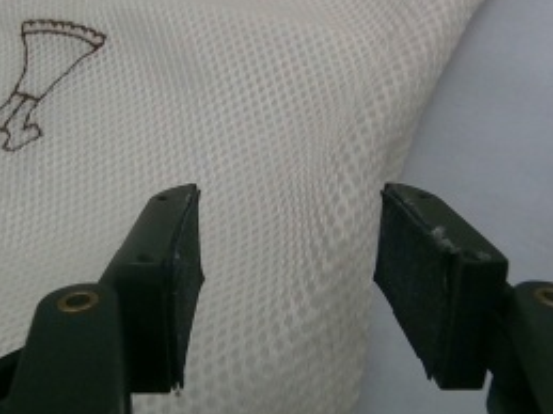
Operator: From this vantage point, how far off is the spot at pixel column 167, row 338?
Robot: Somewhere near 2.9 in.
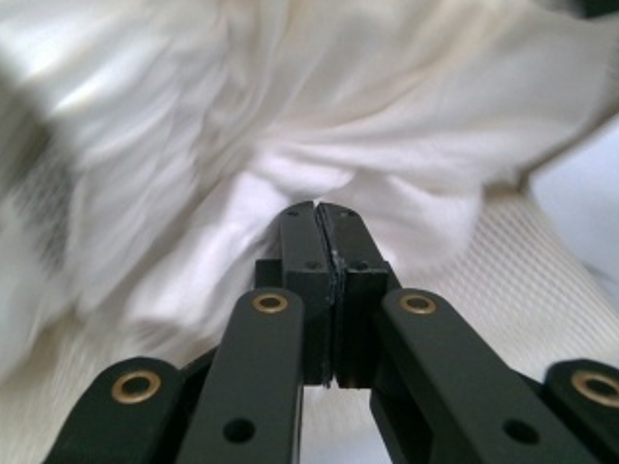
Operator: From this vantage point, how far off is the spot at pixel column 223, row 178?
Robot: Somewhere near 4.4 in.
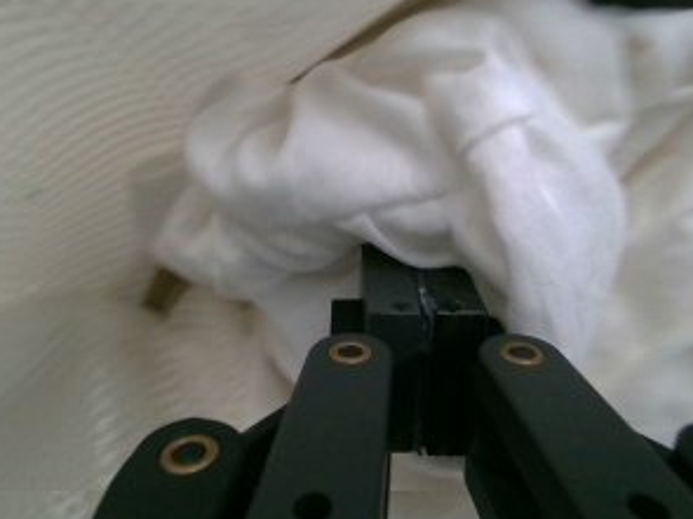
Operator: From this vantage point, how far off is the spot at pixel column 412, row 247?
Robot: Somewhere near 3.8 in.
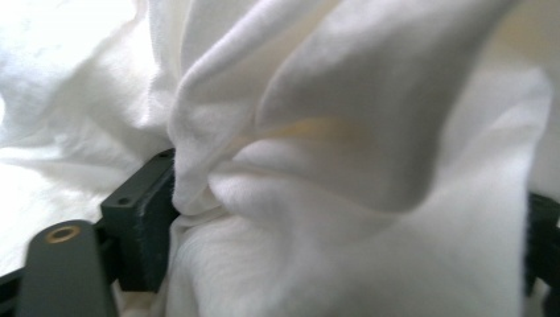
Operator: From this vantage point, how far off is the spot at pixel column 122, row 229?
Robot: Somewhere near 2.7 in.
